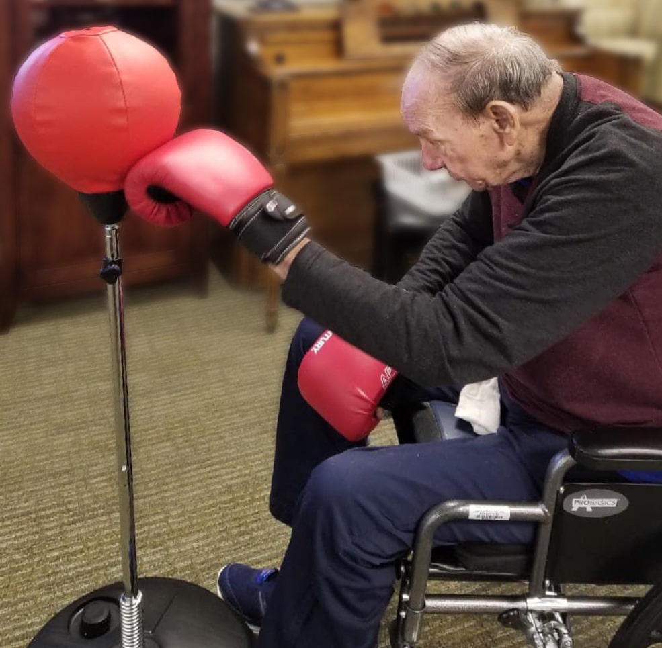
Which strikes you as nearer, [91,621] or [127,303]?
[91,621]

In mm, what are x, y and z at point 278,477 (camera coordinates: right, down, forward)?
(-93, 273, 1474)

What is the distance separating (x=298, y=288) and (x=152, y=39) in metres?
1.76

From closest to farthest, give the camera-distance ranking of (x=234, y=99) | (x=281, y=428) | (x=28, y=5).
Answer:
(x=281, y=428) → (x=28, y=5) → (x=234, y=99)

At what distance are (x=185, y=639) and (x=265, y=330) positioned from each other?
4.38 ft

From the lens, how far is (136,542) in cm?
172

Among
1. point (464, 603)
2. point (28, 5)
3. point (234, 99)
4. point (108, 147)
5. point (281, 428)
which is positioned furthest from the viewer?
point (234, 99)

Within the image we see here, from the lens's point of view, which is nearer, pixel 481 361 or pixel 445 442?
pixel 481 361

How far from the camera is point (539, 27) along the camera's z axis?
2857mm

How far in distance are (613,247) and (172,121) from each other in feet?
1.83

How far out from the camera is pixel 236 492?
1.87m

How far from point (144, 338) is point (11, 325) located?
411 mm

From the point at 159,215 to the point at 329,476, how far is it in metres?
0.41

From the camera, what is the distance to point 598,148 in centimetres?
101

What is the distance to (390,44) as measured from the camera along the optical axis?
2.67 meters

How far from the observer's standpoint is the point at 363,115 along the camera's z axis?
2512 millimetres

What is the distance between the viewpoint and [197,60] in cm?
244

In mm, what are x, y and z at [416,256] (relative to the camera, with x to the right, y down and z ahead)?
(253, -199, 2453)

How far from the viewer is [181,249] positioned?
2691 mm

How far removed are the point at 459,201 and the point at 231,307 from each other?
828 mm

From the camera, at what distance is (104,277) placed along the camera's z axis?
1.05 meters

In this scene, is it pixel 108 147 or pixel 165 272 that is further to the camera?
pixel 165 272

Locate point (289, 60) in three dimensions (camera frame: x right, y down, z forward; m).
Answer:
(-0.13, -0.80, 2.51)
